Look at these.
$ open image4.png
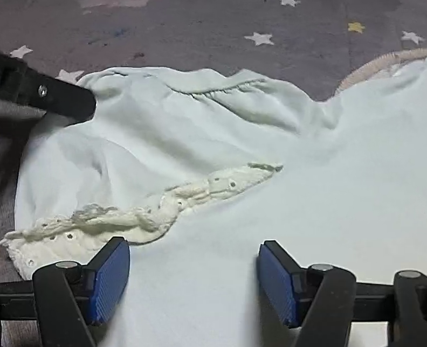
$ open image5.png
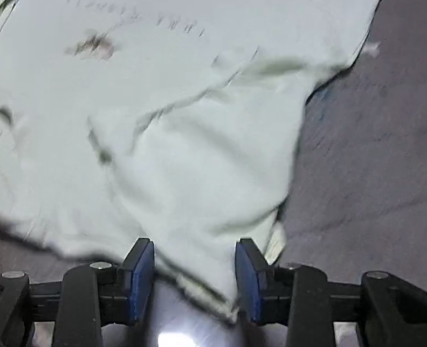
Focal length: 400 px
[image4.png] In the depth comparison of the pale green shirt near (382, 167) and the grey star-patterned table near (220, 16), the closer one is the pale green shirt.
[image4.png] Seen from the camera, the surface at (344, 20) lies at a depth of 14.3 inches.
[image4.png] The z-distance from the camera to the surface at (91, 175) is 6.9 inches.
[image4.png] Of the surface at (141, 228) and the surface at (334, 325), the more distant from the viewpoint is the surface at (141, 228).
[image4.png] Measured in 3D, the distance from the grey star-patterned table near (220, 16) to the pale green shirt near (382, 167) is 8.3 inches.
